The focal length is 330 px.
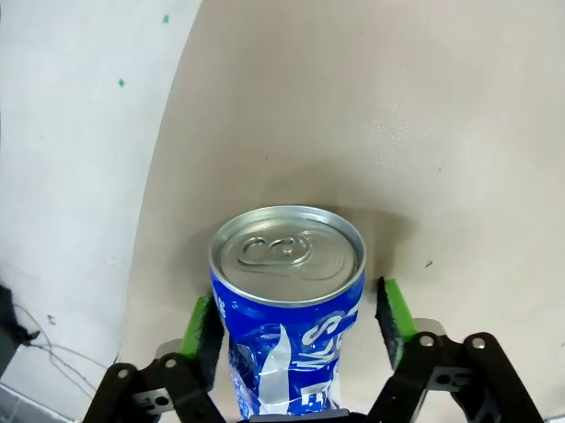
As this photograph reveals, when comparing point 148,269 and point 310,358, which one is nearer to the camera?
point 310,358

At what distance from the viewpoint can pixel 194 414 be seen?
0.07 metres

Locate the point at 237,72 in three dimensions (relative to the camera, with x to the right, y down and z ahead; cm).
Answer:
(-1.6, -4.9, 10.9)

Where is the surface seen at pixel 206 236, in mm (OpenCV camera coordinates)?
(-33, 11, 141)

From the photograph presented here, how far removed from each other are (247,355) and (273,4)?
0.12m

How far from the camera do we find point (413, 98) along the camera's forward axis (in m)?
0.11

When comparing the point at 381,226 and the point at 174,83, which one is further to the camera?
the point at 381,226

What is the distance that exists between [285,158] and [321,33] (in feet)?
0.16

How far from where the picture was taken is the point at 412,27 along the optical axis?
101 millimetres

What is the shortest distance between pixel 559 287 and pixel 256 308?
0.652 feet

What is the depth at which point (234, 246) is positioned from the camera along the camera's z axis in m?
0.11

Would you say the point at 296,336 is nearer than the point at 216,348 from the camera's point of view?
Yes

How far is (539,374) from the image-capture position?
0.21 meters

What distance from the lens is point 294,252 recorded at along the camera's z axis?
110 mm

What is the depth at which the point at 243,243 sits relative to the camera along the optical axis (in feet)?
0.37

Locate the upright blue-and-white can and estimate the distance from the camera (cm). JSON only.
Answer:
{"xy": [288, 300], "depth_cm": 9.5}

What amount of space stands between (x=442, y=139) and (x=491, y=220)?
5.1 centimetres

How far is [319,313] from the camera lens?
98 millimetres
